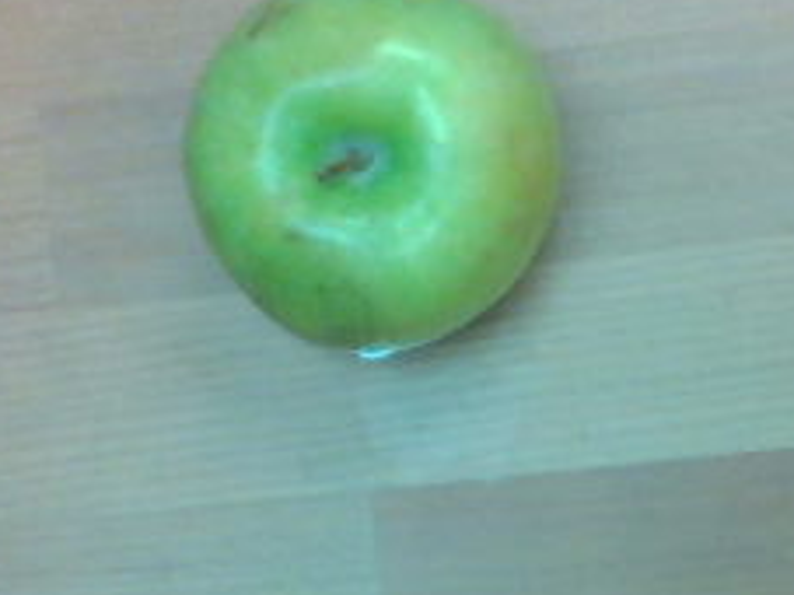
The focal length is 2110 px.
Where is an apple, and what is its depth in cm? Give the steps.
Position in the image: (372, 152)
Edges: (242, 25), (506, 290)
Size in pixels = √((506 − 242)² + (290 − 25)²) = 374 px
Real size ≈ 6.6 cm
Depth = focal length × real size / size in pixels = 2110 × 6.6 / 374 = 37.2 cm
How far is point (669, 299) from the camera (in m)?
0.42
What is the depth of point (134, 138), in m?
0.42
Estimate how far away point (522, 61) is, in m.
0.39
